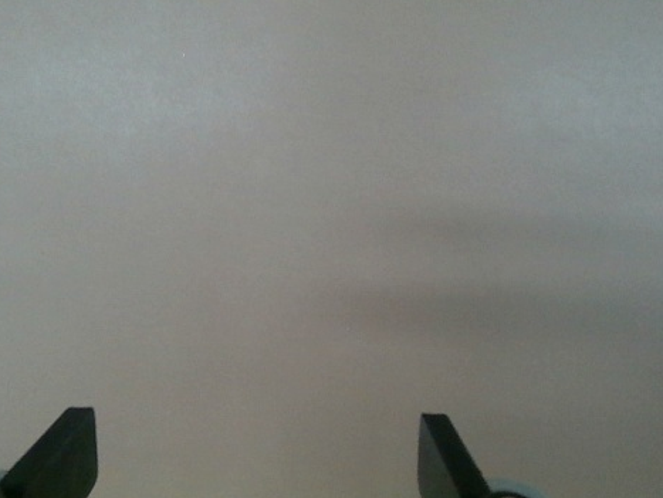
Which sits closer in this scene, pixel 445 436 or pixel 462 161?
pixel 445 436

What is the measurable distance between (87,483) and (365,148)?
496mm

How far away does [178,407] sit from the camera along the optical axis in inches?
25.32

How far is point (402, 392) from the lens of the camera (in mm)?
652

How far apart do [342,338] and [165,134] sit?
0.303 meters

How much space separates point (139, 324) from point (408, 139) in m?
0.366

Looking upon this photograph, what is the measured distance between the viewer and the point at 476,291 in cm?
63.3

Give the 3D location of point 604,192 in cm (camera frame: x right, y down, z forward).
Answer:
(29.7, -6.2, 61.9)

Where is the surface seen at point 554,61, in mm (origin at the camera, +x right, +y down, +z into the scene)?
(235, -198, 591)

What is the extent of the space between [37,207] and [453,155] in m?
0.464

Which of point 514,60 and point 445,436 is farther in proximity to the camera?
point 514,60

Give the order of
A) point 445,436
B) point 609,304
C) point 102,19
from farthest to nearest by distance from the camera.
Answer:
point 609,304 > point 102,19 > point 445,436

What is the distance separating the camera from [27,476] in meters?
0.112

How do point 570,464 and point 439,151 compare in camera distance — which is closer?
point 439,151

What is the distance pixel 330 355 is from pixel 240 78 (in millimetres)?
325

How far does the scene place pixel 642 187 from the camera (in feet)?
2.035

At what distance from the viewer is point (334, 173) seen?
1.973 ft

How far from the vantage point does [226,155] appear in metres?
0.592

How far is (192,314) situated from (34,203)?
215 millimetres

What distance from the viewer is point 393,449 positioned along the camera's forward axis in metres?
0.665

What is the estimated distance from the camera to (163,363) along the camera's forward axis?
0.632 m

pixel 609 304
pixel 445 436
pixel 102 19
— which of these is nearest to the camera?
pixel 445 436

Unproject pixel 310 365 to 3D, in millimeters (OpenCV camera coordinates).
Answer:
(-25, 134, 641)
